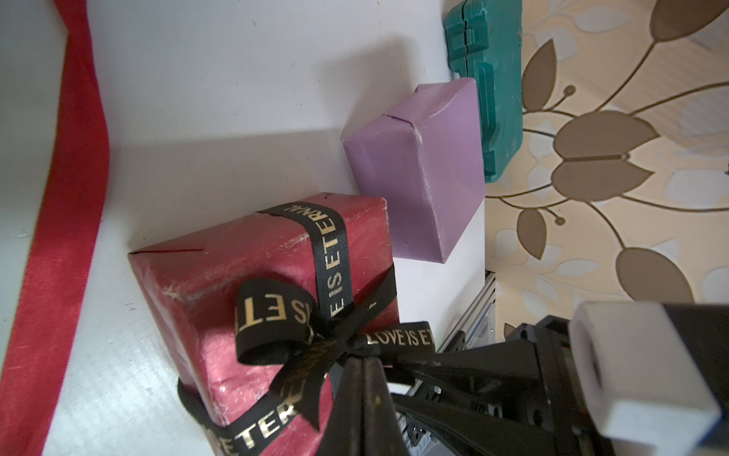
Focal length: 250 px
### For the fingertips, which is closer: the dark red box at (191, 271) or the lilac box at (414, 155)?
the dark red box

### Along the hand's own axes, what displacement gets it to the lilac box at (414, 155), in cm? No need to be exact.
4 centimetres to the right / 4 centimetres up / 14 centimetres forward

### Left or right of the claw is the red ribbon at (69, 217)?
left

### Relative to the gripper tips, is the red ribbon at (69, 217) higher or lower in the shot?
higher

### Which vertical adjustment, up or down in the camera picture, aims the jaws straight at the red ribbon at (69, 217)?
up

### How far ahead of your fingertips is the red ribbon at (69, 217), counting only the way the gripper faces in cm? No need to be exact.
5 centimetres

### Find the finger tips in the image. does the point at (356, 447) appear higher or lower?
lower

